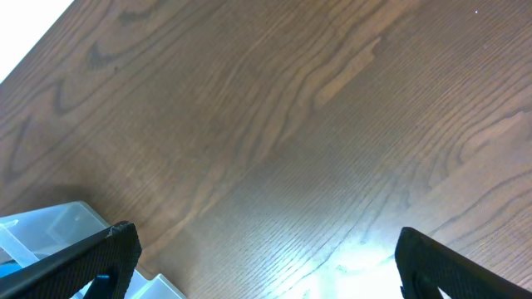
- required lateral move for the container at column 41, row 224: left
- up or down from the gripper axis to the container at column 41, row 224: down
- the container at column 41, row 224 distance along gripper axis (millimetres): 177
